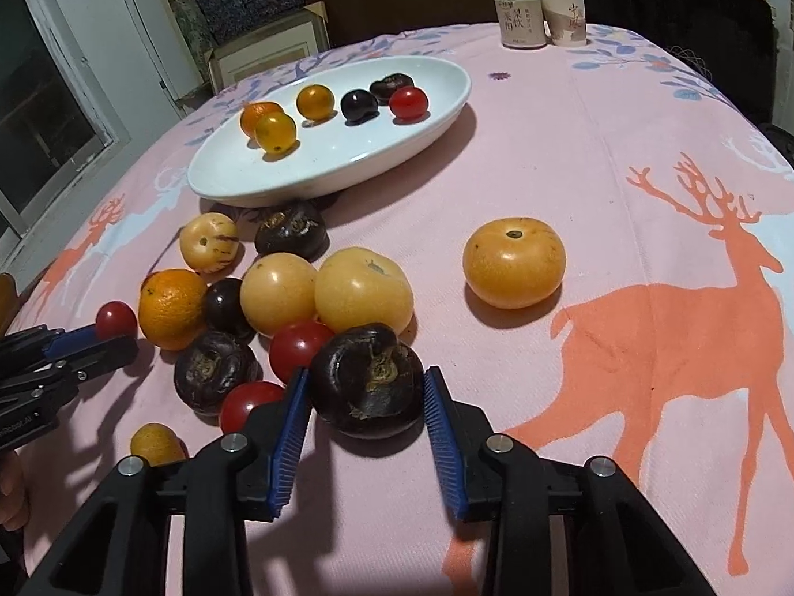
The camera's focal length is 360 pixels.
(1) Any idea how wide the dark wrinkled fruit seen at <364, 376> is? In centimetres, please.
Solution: about 3.8 centimetres
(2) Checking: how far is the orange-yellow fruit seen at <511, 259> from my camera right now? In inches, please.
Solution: about 5.1 inches
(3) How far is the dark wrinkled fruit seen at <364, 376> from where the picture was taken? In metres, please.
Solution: about 0.113 metres
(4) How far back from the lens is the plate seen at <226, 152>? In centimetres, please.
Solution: about 32.3 centimetres
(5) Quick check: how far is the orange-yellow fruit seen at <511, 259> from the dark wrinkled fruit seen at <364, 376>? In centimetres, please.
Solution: about 7.1 centimetres
